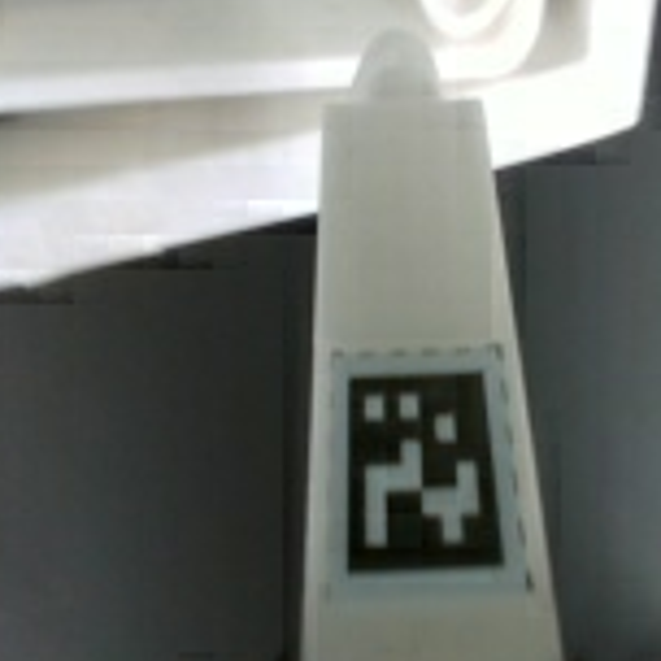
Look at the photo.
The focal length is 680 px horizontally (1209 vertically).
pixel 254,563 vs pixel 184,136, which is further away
The farther one is pixel 254,563.
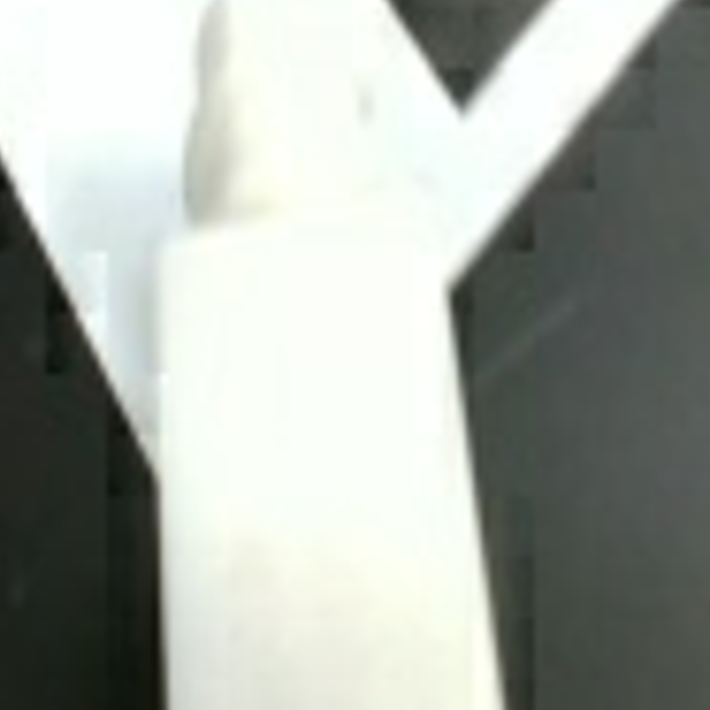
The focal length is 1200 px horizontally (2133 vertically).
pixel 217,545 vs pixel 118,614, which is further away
The farther one is pixel 118,614.
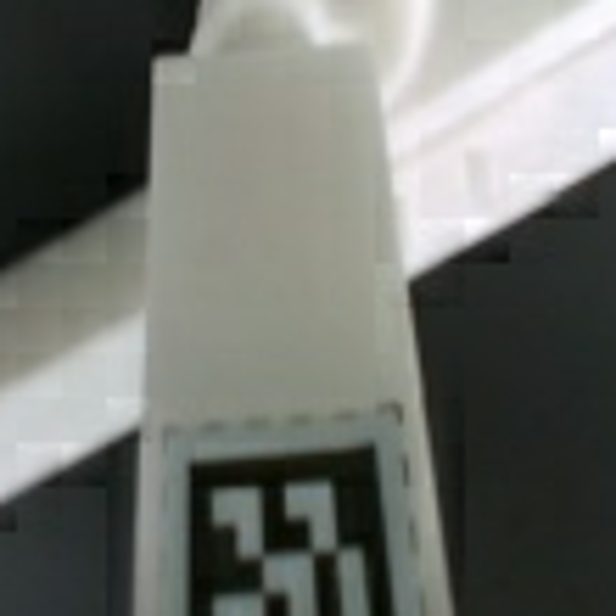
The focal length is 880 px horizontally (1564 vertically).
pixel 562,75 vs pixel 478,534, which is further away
The farther one is pixel 478,534.
